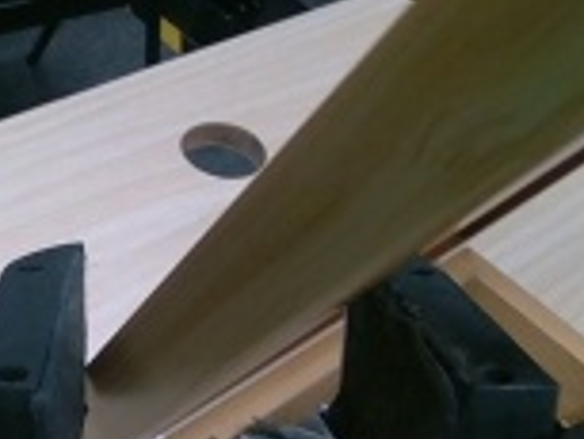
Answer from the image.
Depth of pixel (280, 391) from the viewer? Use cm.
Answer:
27.6 centimeters.
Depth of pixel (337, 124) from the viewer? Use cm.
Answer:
6.6 centimeters.
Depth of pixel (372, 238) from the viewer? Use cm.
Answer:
6.8 centimeters.
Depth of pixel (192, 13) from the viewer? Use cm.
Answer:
167.2 centimeters.
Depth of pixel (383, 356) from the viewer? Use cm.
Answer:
9.5 centimeters.
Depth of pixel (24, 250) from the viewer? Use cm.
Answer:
39.0 centimeters.
